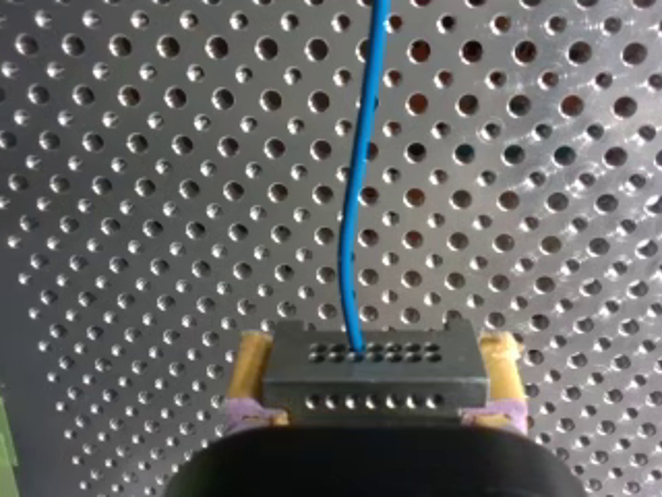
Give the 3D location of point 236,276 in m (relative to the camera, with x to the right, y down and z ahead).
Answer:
(-0.045, 0.013, 0.298)

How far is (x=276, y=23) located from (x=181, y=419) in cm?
21.3

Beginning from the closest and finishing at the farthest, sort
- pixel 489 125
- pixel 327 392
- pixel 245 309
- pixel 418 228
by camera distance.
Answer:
1. pixel 327 392
2. pixel 489 125
3. pixel 418 228
4. pixel 245 309

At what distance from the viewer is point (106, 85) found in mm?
267

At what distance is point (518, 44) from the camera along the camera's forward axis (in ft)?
0.771

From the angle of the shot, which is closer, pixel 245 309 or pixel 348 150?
pixel 348 150

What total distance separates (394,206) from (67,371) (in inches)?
7.88

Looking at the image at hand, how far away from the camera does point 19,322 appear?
330mm

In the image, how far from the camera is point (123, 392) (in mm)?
341

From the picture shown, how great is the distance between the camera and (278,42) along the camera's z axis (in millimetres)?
249

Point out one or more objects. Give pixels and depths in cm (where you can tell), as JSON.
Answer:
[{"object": "blue cable", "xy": [352, 208]}, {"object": "grey connector", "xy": [373, 367], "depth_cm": 11.5}]

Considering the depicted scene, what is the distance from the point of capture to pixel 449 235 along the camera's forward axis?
272mm

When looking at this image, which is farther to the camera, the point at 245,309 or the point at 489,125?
the point at 245,309

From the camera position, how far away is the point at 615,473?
32.0 centimetres

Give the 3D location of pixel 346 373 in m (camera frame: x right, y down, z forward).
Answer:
(0.003, 0.023, 0.114)

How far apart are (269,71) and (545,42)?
4.22 inches

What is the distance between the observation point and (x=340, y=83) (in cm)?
25.2

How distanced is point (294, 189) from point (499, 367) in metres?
0.169
